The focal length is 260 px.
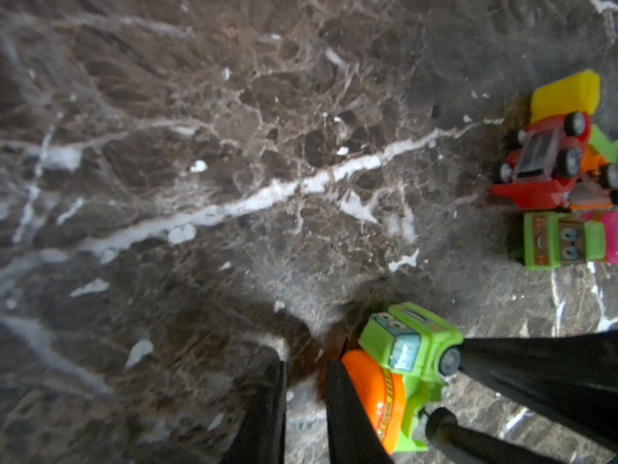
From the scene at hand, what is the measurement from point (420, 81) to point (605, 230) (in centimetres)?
11.8

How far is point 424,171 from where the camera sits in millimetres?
123

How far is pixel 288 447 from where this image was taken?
0.103m

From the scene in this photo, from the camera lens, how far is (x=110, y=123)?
2.91 inches

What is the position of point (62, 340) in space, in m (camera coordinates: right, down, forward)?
(-0.069, 0.028, 0.073)

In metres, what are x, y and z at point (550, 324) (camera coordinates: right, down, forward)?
(0.160, 0.058, 0.176)

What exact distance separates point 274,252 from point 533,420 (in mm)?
207

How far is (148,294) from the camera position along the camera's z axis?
3.18 inches

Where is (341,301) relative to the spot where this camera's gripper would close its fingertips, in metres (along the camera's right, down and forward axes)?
(0.014, -0.021, 0.013)

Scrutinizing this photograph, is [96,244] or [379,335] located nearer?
[96,244]

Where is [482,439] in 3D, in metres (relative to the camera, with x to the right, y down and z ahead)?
(0.051, 0.057, 0.079)

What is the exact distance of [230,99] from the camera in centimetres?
8.7

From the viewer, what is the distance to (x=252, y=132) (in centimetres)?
9.0

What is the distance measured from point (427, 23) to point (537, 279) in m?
0.157

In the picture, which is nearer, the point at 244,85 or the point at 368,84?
the point at 244,85

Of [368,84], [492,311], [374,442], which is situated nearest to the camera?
[374,442]

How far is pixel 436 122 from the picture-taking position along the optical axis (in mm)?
125

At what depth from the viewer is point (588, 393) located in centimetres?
9.6

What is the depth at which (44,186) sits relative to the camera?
69 millimetres

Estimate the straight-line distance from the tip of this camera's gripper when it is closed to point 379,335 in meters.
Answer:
0.030

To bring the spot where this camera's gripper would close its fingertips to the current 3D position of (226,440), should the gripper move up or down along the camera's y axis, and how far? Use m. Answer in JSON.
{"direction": "down", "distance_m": 0.021}

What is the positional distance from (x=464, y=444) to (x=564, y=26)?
0.231 metres

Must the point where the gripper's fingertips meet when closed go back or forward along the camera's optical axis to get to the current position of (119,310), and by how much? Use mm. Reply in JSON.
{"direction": "back", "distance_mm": 19}

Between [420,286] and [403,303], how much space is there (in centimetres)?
1.7

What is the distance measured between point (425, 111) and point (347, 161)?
0.049 metres

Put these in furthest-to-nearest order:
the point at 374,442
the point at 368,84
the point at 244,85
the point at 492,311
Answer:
1. the point at 492,311
2. the point at 368,84
3. the point at 244,85
4. the point at 374,442
